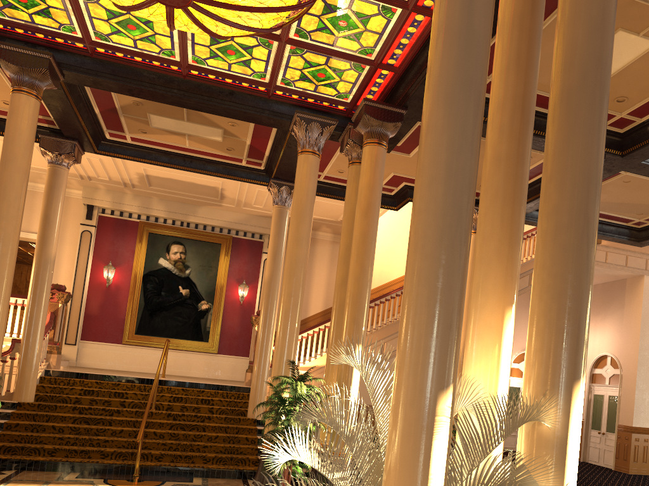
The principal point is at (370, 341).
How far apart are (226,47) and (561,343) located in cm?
651

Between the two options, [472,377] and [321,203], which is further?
[321,203]

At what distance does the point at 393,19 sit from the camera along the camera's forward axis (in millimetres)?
6440

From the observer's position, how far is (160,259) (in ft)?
50.7

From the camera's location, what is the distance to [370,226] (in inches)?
310

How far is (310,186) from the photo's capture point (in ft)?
27.9

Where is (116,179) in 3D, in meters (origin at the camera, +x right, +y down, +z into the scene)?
(-6.35, -4.06, 13.81)

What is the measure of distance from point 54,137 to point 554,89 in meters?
10.0

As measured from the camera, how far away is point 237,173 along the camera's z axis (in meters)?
11.7

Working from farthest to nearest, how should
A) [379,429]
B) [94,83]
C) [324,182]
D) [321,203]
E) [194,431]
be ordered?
[321,203] → [324,182] → [194,431] → [94,83] → [379,429]

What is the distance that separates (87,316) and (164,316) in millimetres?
1950

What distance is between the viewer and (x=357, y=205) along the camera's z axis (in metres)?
7.96

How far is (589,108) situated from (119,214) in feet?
48.2

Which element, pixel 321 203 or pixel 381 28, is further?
pixel 321 203

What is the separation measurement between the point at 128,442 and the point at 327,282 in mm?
8695

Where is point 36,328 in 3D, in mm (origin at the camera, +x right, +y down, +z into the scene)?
(-6131, -227, 10186)

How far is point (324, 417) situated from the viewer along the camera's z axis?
11.0ft

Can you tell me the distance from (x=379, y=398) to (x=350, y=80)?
6.03 meters

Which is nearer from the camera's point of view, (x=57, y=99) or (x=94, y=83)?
(x=94, y=83)

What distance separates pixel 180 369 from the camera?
15.5 meters

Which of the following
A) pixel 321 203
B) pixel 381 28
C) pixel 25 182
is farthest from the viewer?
pixel 321 203

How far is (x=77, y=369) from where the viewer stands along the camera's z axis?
42.0ft

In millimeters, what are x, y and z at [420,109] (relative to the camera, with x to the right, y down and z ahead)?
(711, -3334, 7932)
